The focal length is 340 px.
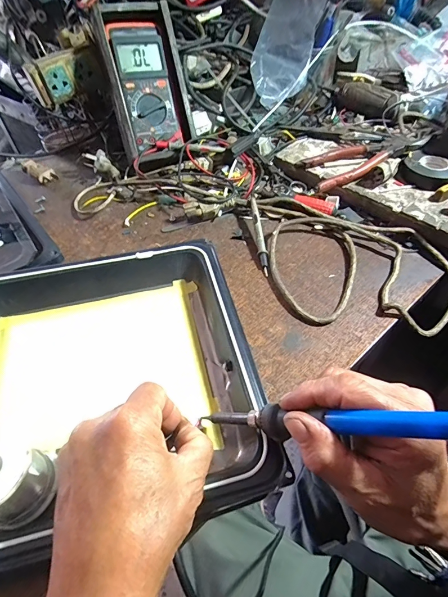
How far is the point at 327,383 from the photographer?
20.7 centimetres

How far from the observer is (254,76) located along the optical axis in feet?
1.974

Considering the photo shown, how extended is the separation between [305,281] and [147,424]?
9.97 inches

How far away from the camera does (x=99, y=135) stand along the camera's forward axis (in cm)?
59.3

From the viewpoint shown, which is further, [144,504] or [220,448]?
[220,448]

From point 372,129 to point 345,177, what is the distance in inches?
5.91

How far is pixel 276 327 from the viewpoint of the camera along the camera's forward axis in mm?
354

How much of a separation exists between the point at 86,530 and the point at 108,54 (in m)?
0.543

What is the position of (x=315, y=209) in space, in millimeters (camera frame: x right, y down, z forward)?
(119, -116, 448)

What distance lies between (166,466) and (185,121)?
491 millimetres

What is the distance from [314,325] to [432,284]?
0.502 feet

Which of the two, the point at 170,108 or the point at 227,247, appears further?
the point at 170,108

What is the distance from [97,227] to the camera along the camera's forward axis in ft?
1.516

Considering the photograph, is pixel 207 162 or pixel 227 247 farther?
pixel 207 162

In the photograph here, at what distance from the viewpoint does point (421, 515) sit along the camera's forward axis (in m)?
0.195

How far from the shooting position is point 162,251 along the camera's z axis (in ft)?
1.250

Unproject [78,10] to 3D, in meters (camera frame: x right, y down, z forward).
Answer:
(-0.228, -0.451, 0.540)

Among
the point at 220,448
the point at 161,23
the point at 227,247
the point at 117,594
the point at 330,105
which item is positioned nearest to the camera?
the point at 117,594

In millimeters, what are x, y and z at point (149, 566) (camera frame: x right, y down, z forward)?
(-37, 133, 172)

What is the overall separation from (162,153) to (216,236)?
0.173 metres

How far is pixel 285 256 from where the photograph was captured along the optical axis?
1.376 feet

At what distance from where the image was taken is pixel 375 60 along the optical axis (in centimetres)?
63.7

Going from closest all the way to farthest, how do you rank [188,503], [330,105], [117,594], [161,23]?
[117,594], [188,503], [161,23], [330,105]
